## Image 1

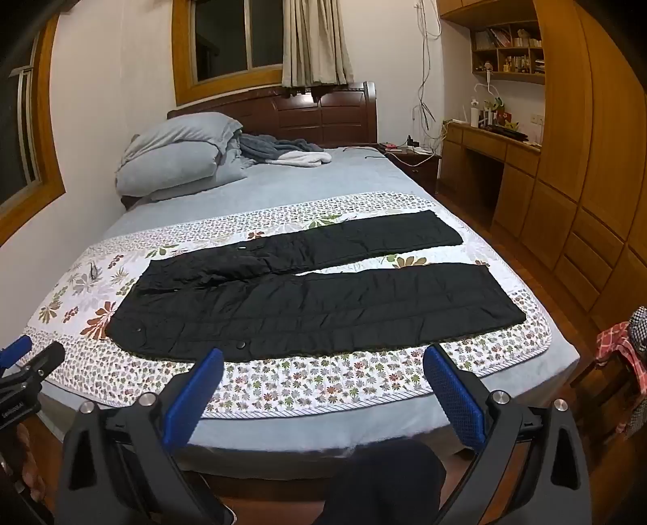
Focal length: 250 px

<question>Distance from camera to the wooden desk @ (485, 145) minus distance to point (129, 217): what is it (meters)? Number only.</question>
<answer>0.35</answer>
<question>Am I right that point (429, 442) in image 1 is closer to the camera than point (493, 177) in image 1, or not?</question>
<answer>yes</answer>
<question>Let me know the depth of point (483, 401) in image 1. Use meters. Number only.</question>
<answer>0.07</answer>
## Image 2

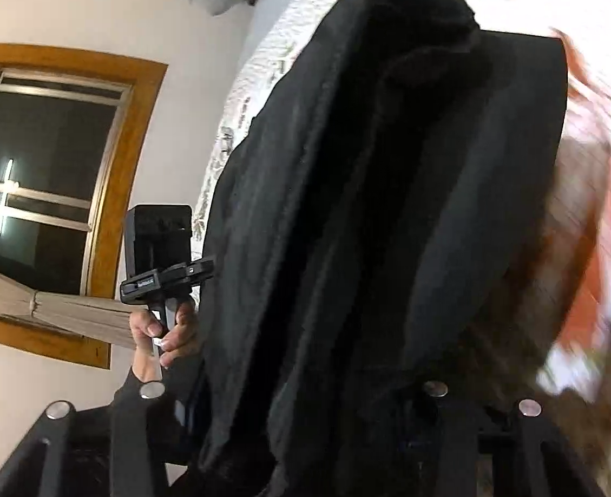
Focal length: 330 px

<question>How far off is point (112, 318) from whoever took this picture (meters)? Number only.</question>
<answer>1.35</answer>
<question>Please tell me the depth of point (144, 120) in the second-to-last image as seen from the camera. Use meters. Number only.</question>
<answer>1.55</answer>
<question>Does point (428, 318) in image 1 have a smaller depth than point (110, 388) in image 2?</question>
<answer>yes</answer>
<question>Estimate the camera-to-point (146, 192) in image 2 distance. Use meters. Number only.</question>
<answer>1.56</answer>
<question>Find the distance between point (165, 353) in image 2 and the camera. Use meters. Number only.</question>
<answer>0.35</answer>
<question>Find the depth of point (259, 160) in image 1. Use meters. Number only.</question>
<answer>1.50</answer>
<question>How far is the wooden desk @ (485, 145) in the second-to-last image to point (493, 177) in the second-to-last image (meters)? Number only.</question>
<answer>0.55</answer>
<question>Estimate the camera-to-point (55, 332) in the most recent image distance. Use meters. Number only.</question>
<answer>1.38</answer>
